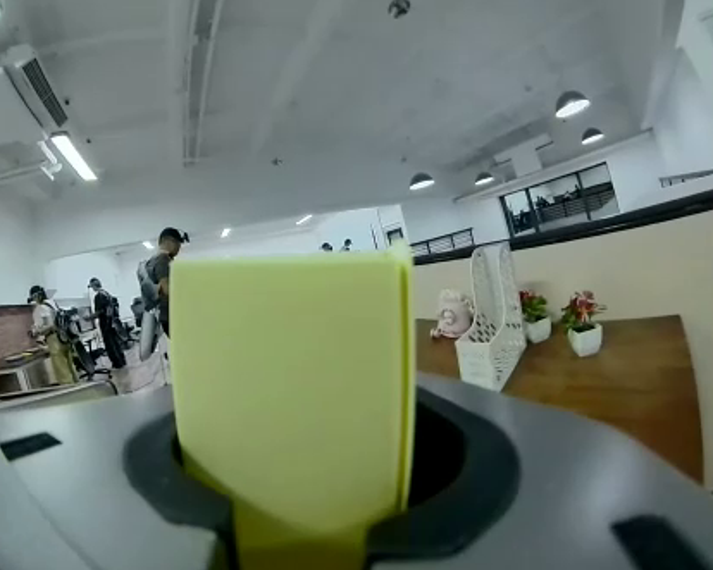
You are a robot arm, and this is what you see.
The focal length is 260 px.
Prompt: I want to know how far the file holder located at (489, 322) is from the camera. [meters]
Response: 0.704

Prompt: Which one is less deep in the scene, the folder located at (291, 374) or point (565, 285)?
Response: folder located at (291, 374)

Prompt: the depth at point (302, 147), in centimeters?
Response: 460.9

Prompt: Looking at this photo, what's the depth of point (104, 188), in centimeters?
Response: 309.4

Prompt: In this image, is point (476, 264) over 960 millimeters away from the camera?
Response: Nope.

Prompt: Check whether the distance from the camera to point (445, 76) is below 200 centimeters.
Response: Nope.

